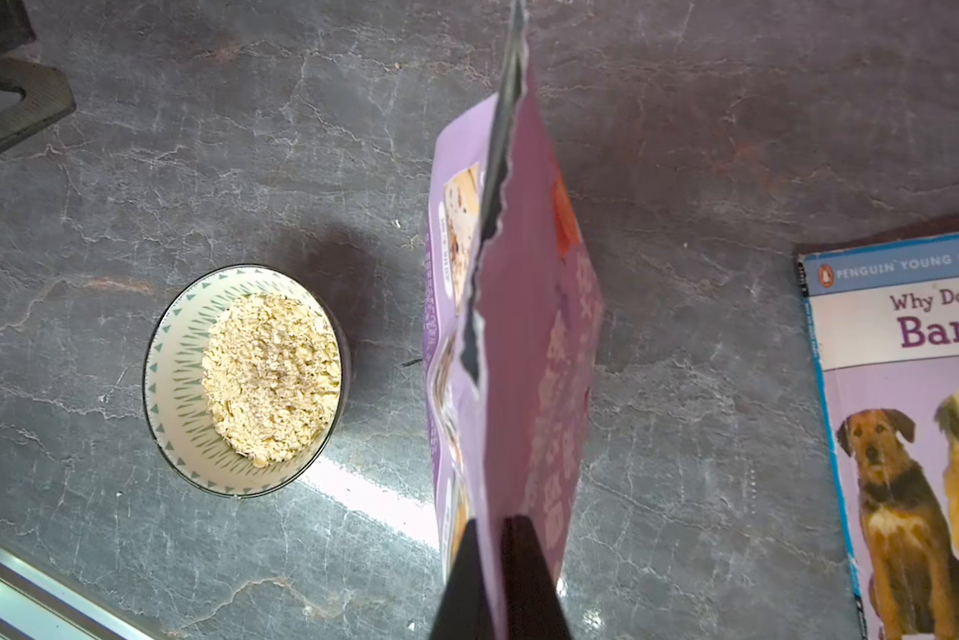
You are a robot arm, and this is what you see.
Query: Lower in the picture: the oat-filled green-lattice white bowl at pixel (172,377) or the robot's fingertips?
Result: The robot's fingertips.
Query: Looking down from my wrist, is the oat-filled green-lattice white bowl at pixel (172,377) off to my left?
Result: Yes.
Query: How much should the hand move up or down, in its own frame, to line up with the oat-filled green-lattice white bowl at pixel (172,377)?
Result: Down 7.9 cm.
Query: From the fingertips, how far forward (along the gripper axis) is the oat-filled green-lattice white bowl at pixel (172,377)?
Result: About 15.2 cm.
